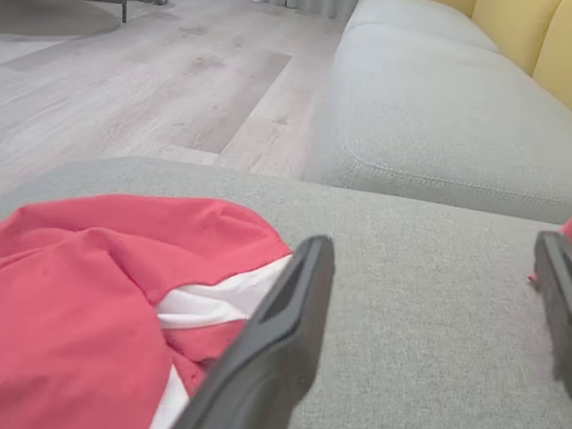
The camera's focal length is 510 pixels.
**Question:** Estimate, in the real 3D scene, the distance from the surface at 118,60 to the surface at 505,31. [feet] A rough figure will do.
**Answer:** 4 ft.

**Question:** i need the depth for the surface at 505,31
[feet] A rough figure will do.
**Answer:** 6 ft.

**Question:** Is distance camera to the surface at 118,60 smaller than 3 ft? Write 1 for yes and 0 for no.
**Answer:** 0

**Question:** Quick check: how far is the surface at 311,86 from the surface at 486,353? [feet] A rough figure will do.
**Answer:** 6 ft.

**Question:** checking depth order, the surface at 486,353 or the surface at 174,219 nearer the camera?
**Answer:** The surface at 486,353.

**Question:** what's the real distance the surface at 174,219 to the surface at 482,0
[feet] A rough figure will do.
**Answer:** 7 ft.

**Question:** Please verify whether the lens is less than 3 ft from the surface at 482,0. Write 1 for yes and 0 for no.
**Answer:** 0

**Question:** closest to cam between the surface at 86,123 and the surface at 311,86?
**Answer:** The surface at 86,123.

